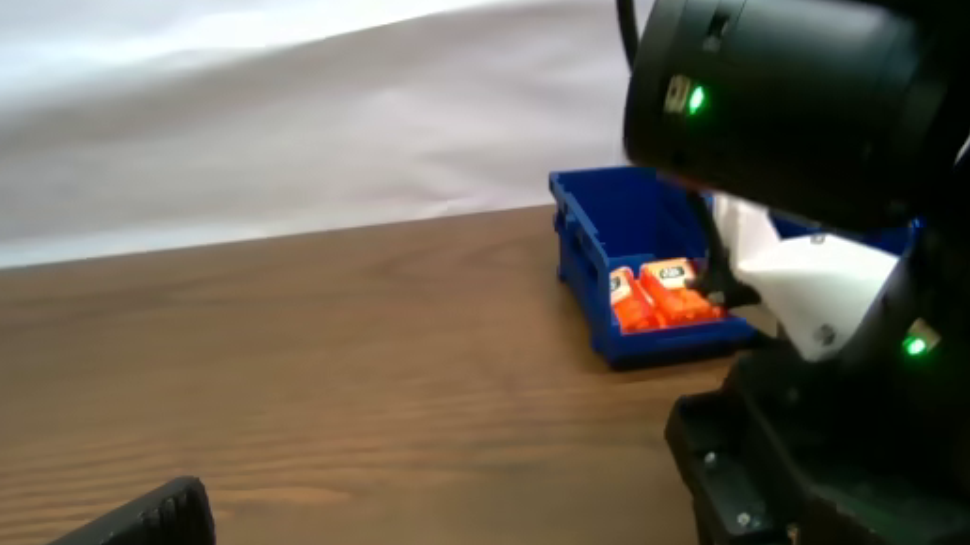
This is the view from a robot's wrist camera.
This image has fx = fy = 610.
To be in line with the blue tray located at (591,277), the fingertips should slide 46 millimeters to the right.
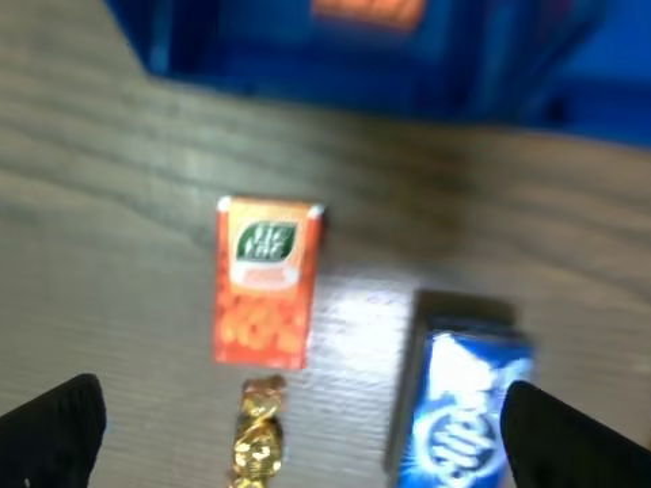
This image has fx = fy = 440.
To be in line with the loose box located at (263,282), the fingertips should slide 16 millimeters to the left.
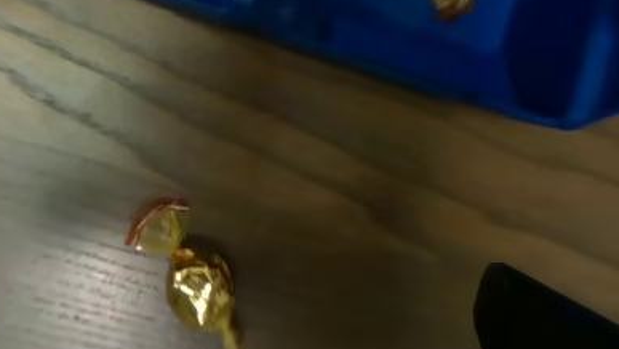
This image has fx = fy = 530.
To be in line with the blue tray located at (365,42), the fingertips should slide 40 millimeters to the right.
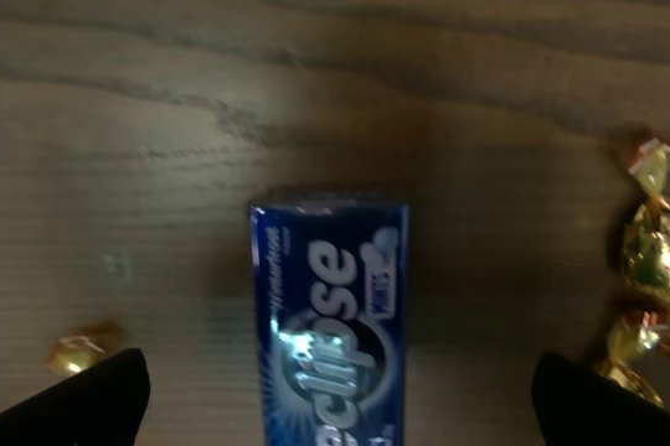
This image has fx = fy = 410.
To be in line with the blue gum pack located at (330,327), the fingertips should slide 3 millimeters to the left.
